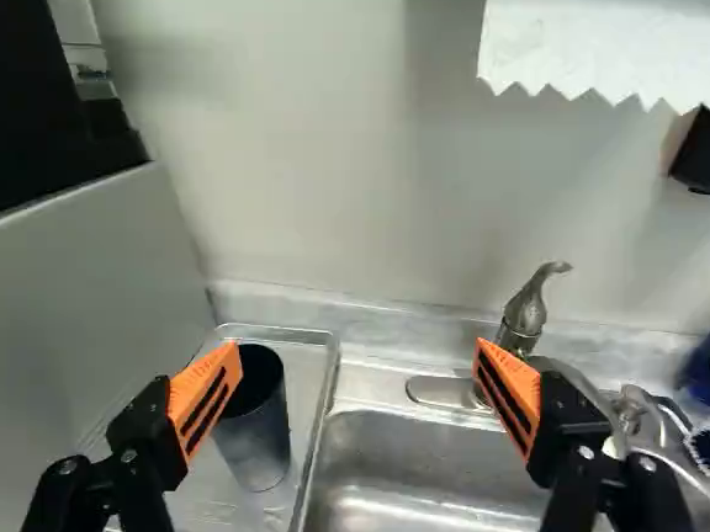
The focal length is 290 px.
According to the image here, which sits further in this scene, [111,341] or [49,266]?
[111,341]

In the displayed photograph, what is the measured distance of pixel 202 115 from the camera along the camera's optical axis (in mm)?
414

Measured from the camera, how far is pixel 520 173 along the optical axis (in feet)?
1.275

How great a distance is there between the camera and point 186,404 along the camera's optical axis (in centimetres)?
12.2

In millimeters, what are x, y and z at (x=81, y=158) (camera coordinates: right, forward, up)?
(-269, 291, 106)

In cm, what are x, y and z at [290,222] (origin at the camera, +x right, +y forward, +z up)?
(-10.4, 47.8, 6.9)

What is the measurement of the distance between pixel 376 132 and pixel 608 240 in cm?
35.7

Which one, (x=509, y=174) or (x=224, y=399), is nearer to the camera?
(x=224, y=399)

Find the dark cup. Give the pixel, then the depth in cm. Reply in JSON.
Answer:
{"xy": [258, 436], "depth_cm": 27.3}

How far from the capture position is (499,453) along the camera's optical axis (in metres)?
0.437

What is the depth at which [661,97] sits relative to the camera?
0.557 feet

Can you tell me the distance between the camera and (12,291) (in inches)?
9.09

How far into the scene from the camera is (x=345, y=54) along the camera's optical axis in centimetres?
35.4

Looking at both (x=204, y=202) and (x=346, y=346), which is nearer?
(x=204, y=202)

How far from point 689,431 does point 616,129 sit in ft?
1.517

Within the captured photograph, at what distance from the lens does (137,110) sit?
0.422 meters

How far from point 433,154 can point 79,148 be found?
0.388m

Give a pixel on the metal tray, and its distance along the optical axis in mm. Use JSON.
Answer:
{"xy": [306, 478], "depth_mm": 341}

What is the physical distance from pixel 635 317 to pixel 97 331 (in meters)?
0.748
